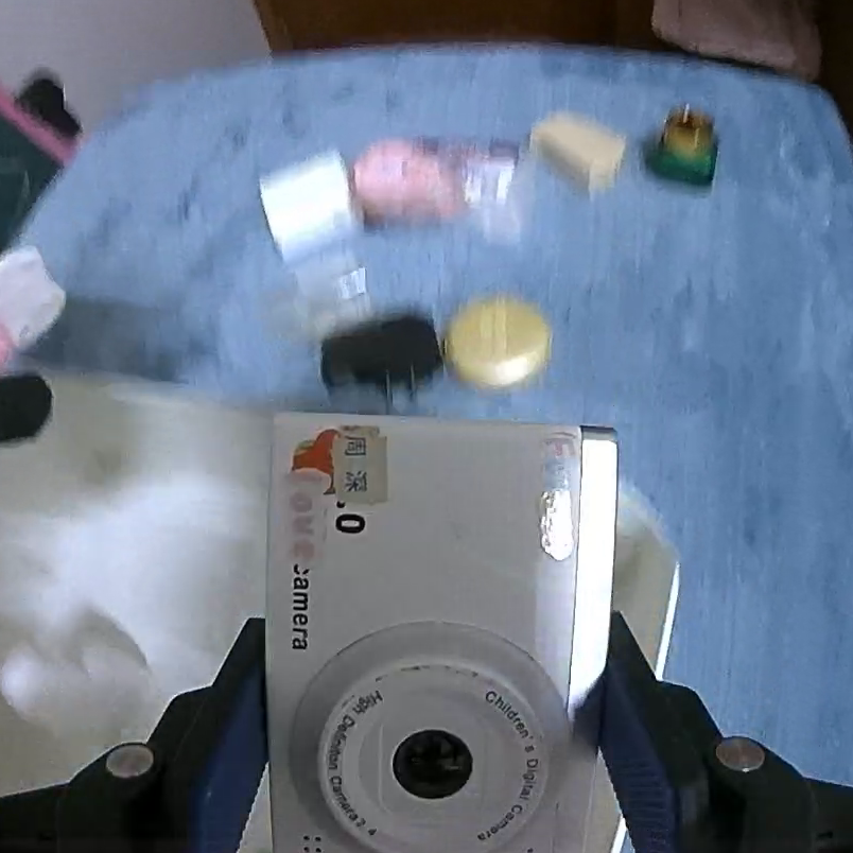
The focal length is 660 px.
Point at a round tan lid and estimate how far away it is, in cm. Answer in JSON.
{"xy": [500, 340], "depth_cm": 31.7}
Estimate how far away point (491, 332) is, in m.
0.319
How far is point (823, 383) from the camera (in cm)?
29.6
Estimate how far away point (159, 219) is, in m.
0.432
